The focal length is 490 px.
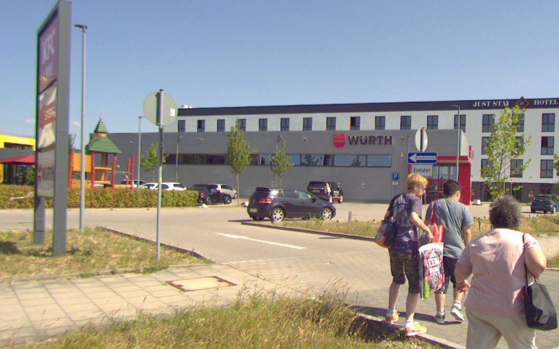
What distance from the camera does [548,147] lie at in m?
65.3

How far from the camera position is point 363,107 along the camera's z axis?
253ft

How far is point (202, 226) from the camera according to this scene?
17.7 m

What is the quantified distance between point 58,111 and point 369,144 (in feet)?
128

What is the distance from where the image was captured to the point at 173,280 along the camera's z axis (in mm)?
7514

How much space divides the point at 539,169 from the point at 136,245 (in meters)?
67.7

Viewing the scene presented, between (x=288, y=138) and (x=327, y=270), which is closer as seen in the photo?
(x=327, y=270)

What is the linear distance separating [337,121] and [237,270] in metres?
72.2

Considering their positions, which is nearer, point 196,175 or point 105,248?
point 105,248

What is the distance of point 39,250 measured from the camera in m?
9.87

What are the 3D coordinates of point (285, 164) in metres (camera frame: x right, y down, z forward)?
(0.68, -0.87, 46.17)

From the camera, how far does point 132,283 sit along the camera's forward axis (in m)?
7.37

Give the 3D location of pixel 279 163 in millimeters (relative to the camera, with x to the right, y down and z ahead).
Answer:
(138, -1011, 46393)

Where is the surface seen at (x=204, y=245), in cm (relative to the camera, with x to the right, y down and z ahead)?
(-170, 160, 1163)

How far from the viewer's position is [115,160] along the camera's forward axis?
2332 inches

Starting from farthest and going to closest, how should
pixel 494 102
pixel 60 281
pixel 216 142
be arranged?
1. pixel 494 102
2. pixel 216 142
3. pixel 60 281

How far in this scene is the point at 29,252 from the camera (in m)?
9.48

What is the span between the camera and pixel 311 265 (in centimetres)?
881

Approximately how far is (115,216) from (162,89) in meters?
15.6

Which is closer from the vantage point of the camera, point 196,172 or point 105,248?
point 105,248

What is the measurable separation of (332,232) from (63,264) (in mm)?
7819

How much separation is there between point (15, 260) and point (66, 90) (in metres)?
2.95

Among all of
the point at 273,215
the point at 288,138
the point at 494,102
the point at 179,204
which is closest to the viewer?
the point at 273,215
